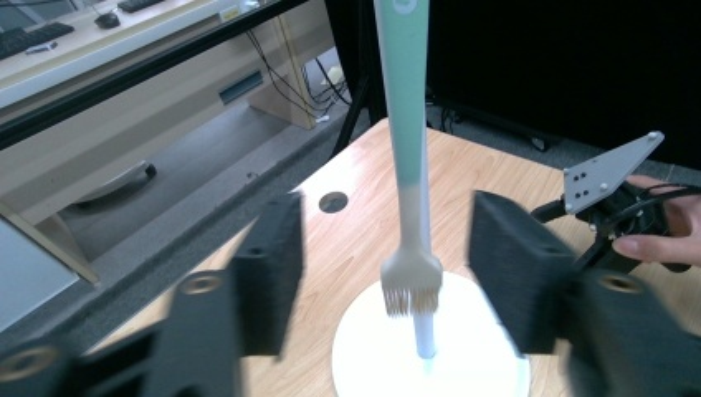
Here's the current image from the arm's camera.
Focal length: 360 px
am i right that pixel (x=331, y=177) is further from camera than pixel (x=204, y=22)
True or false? false
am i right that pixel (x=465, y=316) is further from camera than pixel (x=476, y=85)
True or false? false
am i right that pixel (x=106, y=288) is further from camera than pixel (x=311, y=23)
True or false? false
